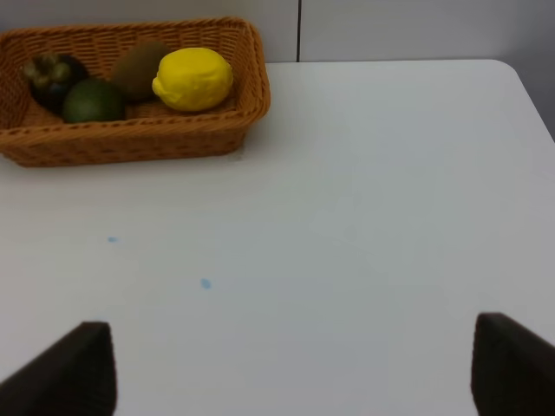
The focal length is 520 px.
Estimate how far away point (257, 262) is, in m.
0.46
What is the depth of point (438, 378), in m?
0.39
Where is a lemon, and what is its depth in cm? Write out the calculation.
Position in the image: (193, 81)
Opposite edges: (154, 79), (232, 79)
Apparent span = 232 - 154 = 78 px
True span: about 8.3 cm
Distance from the camera = focal length * true span / apparent span = 520 * 8.3 / 78 = 55.3 cm
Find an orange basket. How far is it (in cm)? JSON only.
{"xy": [35, 138], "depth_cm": 46.7}
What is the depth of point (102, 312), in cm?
42.7
